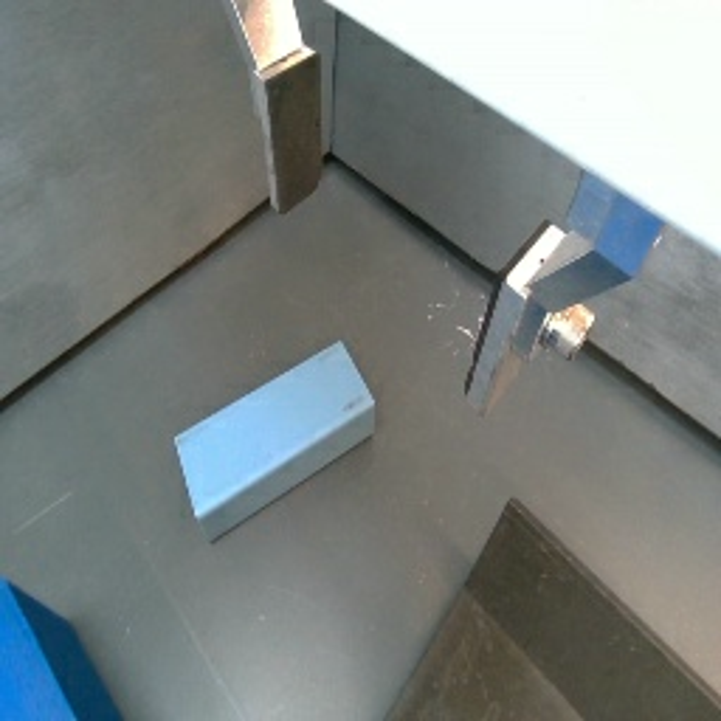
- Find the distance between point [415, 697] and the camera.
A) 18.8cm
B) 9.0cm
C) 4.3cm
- A
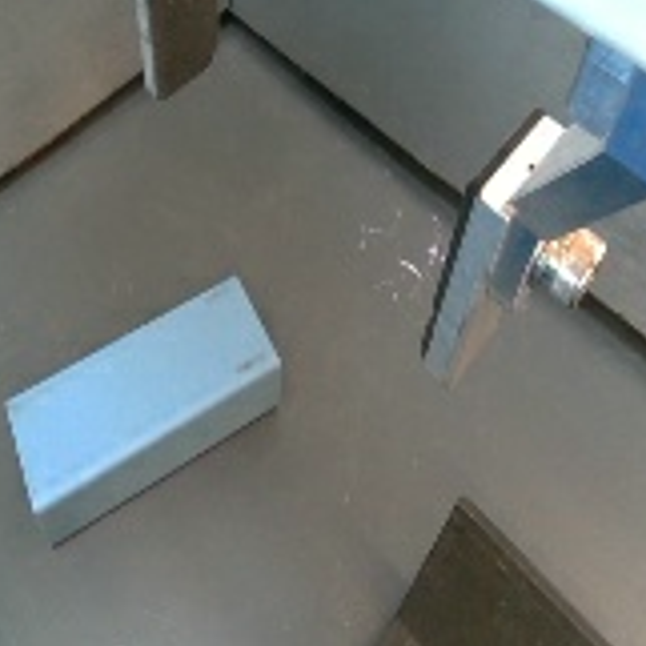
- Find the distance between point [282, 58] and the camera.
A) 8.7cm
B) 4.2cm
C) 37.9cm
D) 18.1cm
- C
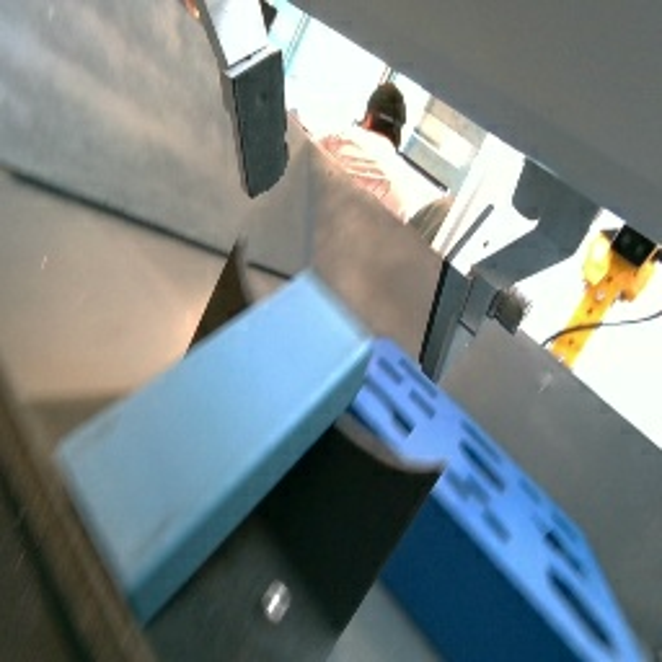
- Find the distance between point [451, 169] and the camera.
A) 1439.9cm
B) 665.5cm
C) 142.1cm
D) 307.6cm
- D
